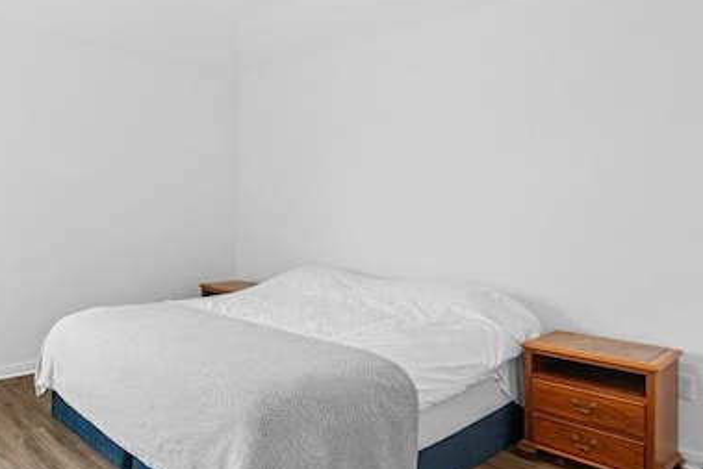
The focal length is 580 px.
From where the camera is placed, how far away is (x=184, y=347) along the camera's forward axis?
7.58 feet

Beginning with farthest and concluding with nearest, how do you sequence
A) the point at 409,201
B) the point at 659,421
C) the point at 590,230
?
the point at 409,201 > the point at 590,230 > the point at 659,421

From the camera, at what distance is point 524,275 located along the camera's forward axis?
346cm

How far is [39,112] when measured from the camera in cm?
372

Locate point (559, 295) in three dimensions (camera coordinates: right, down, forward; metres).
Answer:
(1.09, 0.33, 3.34)

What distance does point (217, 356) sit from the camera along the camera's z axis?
2.20m

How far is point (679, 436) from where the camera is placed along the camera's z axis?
3.02 meters

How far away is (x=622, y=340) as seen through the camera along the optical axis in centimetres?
313

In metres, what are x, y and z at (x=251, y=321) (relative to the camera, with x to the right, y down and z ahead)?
(-0.53, 0.46, 2.98)

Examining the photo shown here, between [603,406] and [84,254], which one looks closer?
[603,406]

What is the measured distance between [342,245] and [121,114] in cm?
198

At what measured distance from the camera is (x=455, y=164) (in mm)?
3744

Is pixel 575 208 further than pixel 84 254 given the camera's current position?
No

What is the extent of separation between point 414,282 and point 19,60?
3.01 m

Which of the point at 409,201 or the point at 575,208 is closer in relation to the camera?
the point at 575,208

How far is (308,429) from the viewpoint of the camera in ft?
6.17

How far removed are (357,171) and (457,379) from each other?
2.02 meters

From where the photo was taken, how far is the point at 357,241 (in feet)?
13.9

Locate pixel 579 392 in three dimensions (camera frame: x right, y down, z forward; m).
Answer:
(1.00, 0.71, 2.82)

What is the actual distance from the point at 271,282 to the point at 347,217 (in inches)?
29.4

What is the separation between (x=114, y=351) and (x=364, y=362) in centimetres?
110

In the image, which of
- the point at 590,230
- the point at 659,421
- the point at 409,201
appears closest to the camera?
the point at 659,421

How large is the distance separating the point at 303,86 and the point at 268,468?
3.39 meters
